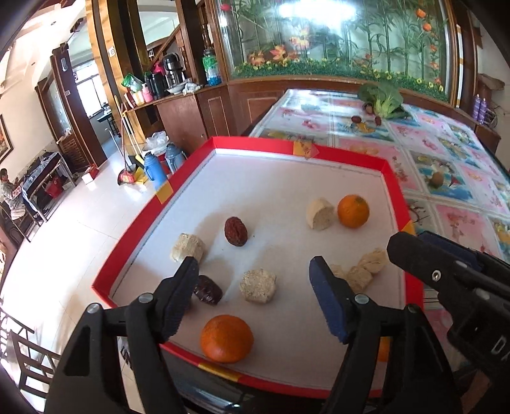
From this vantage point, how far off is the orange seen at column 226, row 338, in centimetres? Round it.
about 9 cm
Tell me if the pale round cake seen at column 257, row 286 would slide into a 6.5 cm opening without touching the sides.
yes
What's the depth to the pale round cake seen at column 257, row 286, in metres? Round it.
about 0.14 m
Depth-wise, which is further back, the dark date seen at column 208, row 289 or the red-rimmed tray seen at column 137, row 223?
the red-rimmed tray
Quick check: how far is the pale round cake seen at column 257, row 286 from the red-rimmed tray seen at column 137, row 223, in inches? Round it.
about 5 in
